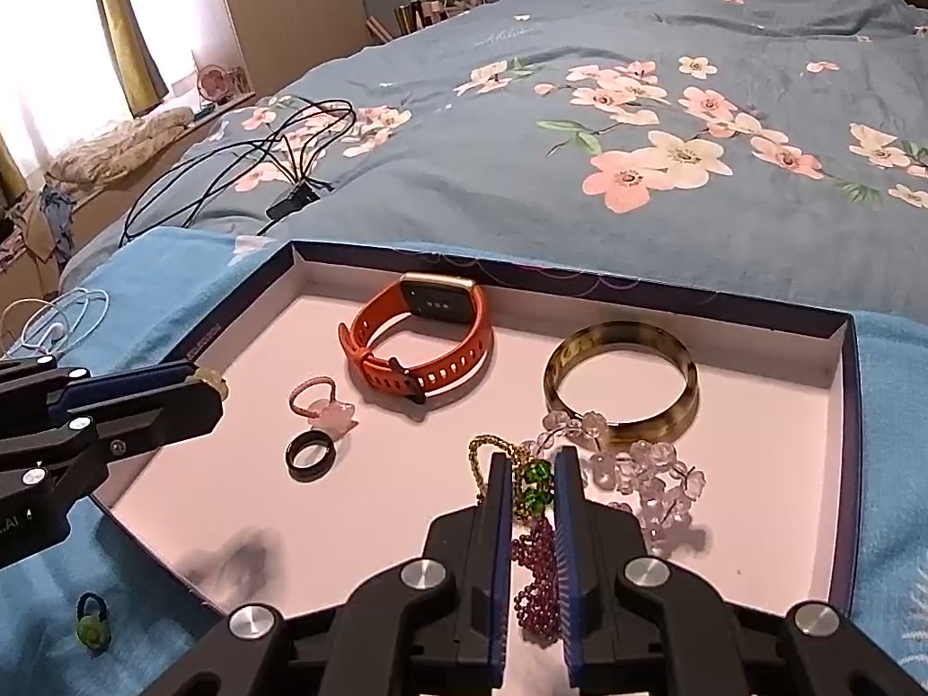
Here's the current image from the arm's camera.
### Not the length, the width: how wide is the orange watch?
roughly 6.6 cm

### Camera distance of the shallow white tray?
roughly 20.2 cm

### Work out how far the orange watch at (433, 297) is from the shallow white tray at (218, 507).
roughly 14.0 cm

